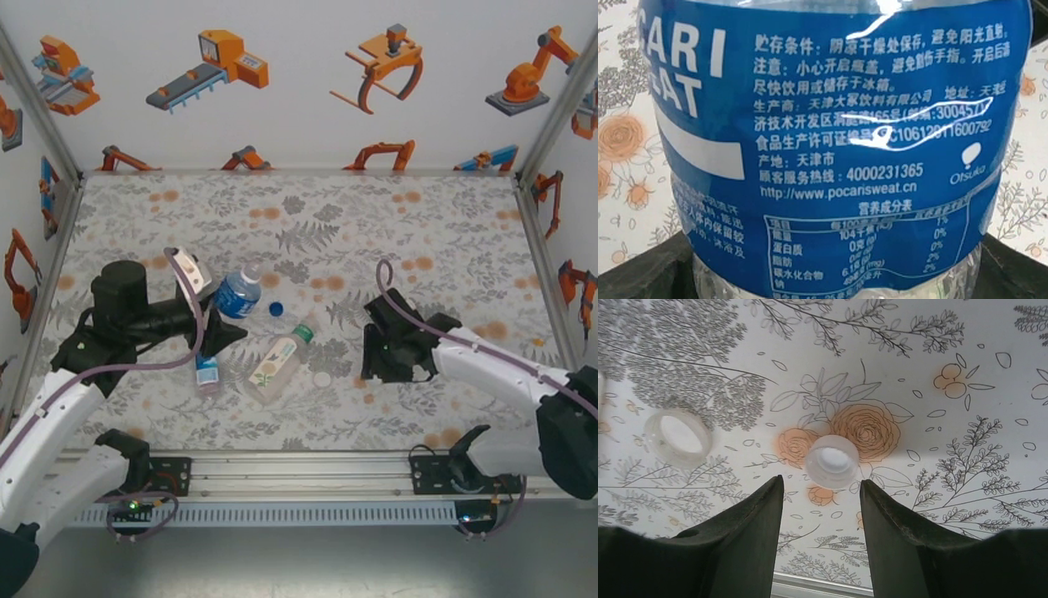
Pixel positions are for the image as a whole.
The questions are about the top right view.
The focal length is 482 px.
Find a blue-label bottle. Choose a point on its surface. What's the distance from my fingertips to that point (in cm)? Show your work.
Where the fingertips would meet: at (837, 217), depth ≈ 14.9 cm
Blue-label bottle: at (828, 106), depth ≈ 5.9 cm
Forward = object depth - fingertip depth = 5.9 - 14.9 = -9.0 cm
Right of the fingertips ≈ -0.2 cm
Down from the fingertips ≈ -2.5 cm
Total distance = sqrt(forward^2 + right^2 + down^2) = sqrt((-9.0)^2 + (-0.2)^2 + (-2.5)^2) = 9.3 cm
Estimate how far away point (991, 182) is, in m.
0.076
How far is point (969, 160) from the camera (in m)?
0.067
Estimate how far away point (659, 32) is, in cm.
6.1
